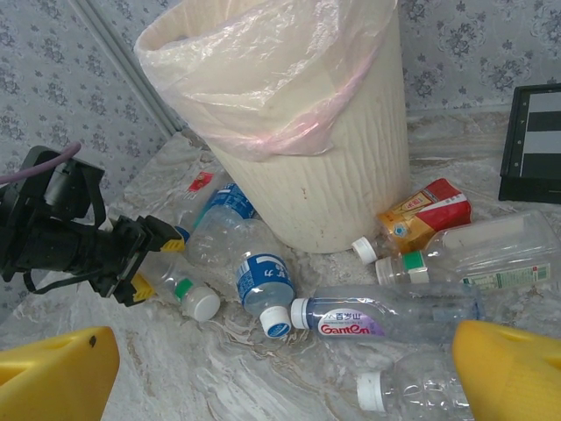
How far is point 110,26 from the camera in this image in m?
0.770

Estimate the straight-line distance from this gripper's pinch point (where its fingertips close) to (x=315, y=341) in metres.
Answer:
0.307

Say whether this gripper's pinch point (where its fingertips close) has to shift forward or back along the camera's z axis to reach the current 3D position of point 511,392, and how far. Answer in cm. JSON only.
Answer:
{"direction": "back", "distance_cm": 2.2}

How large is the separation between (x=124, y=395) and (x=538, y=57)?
716 mm

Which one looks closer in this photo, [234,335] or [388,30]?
[388,30]

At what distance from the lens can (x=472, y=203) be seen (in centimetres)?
42.3

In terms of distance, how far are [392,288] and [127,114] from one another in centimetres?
78.4

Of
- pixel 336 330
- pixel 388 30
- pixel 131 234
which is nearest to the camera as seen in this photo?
pixel 388 30

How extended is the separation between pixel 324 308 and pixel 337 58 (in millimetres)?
229

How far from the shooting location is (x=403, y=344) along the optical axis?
340 millimetres

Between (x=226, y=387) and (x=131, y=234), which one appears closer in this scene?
(x=226, y=387)

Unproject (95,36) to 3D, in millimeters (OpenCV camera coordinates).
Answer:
(-422, -397, 770)

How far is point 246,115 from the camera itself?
0.282m

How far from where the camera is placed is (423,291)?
0.324m

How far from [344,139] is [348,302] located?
157mm

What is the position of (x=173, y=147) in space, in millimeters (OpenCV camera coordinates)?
(-269, -157, 853)

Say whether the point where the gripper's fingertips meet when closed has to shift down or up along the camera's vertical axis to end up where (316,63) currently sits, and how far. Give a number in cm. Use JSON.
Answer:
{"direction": "up", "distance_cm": 14.6}

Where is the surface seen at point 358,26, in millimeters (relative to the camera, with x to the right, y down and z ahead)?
(58, -137, 253)

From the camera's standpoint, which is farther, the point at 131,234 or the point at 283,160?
the point at 131,234

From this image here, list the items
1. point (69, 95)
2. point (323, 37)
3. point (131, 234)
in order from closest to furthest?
point (323, 37)
point (131, 234)
point (69, 95)

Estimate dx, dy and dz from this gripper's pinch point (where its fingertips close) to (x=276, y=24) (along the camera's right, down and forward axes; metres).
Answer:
(-0.005, -0.163, 0.140)

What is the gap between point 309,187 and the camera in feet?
1.168

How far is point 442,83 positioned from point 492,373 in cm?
58.5

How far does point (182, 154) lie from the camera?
2.648 feet

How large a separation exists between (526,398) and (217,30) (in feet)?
0.848

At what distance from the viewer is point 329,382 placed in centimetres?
34.3

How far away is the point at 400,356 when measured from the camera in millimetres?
335
